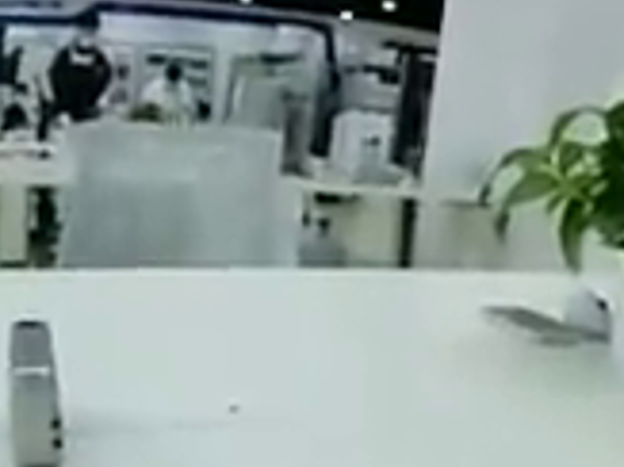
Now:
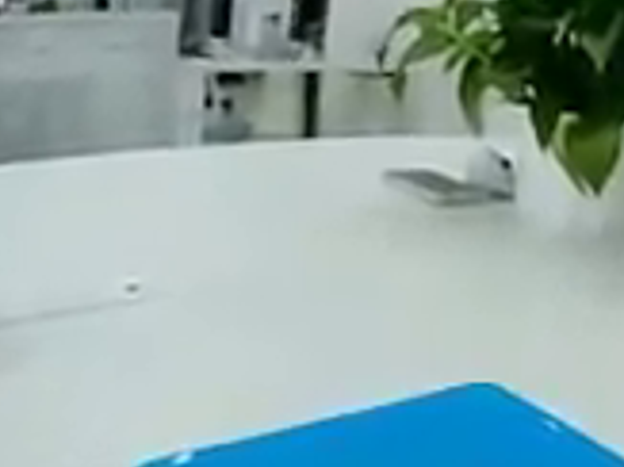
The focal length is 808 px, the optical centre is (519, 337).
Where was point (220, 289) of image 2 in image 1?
[321, 416]
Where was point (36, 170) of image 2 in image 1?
[138, 278]
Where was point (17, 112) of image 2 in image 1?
[117, 217]
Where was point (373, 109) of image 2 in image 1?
[469, 241]
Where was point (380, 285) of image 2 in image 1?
[479, 422]
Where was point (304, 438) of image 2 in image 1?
out of view
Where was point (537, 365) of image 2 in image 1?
out of view
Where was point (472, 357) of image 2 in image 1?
out of view
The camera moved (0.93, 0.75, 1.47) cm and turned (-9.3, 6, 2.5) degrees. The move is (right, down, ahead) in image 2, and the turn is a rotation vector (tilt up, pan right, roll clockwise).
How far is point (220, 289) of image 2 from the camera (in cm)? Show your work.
Match in image 1: (321, 416)
Lens distortion: too large to triangulate
Depth ≈ 57.1 cm
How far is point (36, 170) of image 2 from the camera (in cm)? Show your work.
Match in image 1: (138, 278)
Lens distortion: too large to triangulate
Depth ≈ 87.7 cm
